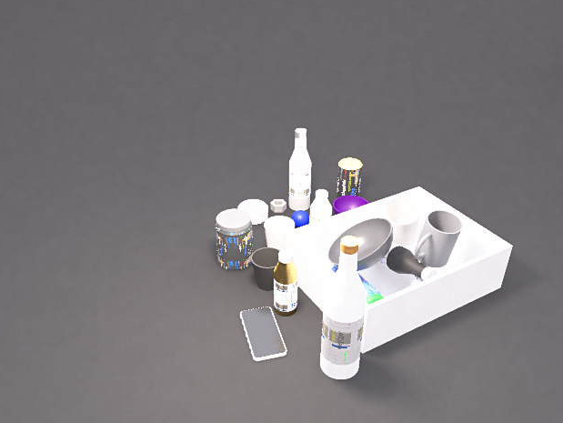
farthest of the can at pixel <348, 177> and the bowl at pixel <368, 242> ... the can
farthest of the cup at pixel <265, 260> and the bottle at pixel <300, 174> ... the bottle
farthest of the spot at <192, 125> and the spot at <525, 249> ... the spot at <192, 125>
farthest of the spot at <327, 344> and the spot at <294, 185> ... the spot at <294, 185>
